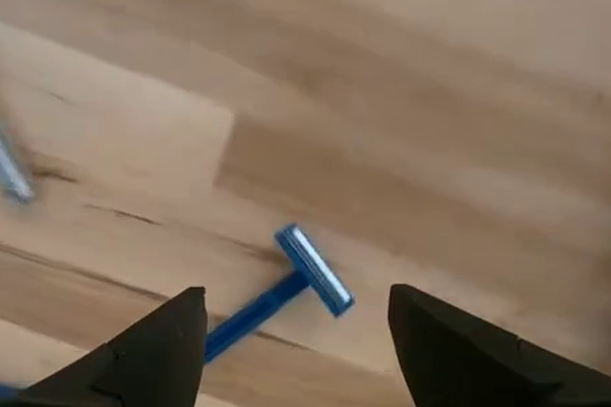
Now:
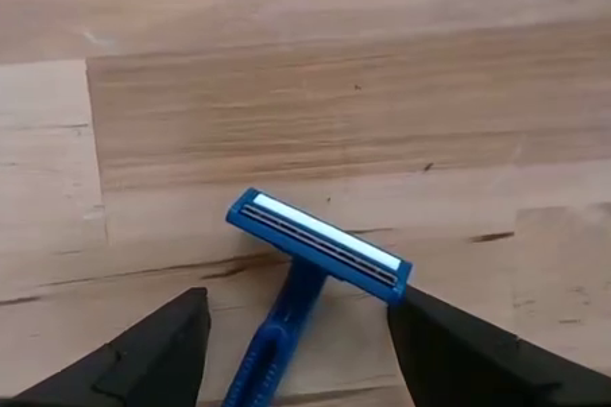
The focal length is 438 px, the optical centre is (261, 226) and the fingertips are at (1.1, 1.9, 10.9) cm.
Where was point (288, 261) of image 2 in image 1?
[292, 269]
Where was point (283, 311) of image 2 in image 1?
[279, 291]
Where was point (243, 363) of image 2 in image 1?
[248, 307]
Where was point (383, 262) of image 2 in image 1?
[341, 294]
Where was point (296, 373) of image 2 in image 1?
[272, 323]
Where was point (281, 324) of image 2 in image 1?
[275, 296]
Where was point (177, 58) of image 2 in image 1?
[289, 134]
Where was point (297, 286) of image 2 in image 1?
[291, 282]
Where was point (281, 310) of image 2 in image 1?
[278, 290]
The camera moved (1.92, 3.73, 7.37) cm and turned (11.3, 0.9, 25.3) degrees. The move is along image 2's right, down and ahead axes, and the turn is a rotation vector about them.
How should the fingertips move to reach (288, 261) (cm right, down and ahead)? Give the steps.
Same point in image 1: (292, 269)
Lens distortion: small
With the camera's turn undone = (292, 269) rotated by (-11.3, -0.9, -25.3) degrees = (321, 339)
Disparity in y = 339 - 261 = 78 px
Pixels from centre = 339 - 226 = 113 px
Depth = (focal length * move down - pixels from centre * move ahead) / disparity = (438 * 3.73 - 113 * 7.37) / 78 = (1633.74 - 832.81) / 78 = 800.93 / 78 = 10.3 cm
Right of the camera = (x - centre x) * depth / focal length = (288 - 261) * 10.3 / 438 = 0.6 cm
Down from the camera = (y - centre y) * depth / focal length = (261 - 226) * 10.3 / 438 = 0.8 cm
From the fingertips = (right, down, depth) - fingertips = (0.6, 0.8, 10.3) - (1.1, 1.9, 10.9) = (-0.5, -1.1, -0.6) cm
Between the fingers? maybe
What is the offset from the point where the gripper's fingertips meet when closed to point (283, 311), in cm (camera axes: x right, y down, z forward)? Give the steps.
Same point in image 1: (279, 291)
Lens distortion: small
With the camera's turn undone = (279, 291) rotated by (-11.3, -0.9, -25.3) degrees = (320, 367)
Disparity in y = 367 - 311 = 56 px
Pixels from centre = 367 - 226 = 141 px
Depth = (focal length * move down - pixels from centre * move ahead) / disparity = (438 * 3.73 - 141 * 7.37) / 56 = (1633.74 - 1039.17) / 56 = 594.57 / 56 = 10.6 cm
Right of the camera = (x - centre x) * depth / focal length = (283 - 261) * 10.6 / 438 = 0.5 cm
Down from the camera = (y - centre y) * depth / focal length = (311 - 226) * 10.6 / 438 = 2.1 cm
From the fingertips = (right, down, depth) - fingertips = (0.5, 2.1, 10.6) - (1.1, 1.9, 10.9) = (-0.6, 0.2, -0.3) cm
Between the fingers? yes
